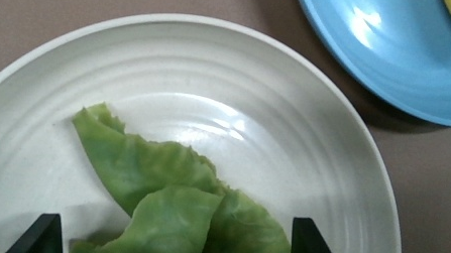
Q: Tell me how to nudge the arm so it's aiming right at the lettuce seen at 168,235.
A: Just 2 millimetres left and 10 millimetres up.
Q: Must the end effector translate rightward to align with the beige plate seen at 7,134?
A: no
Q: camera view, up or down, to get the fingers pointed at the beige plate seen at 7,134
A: Camera frame says up.
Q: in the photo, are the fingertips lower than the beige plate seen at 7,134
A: Yes.
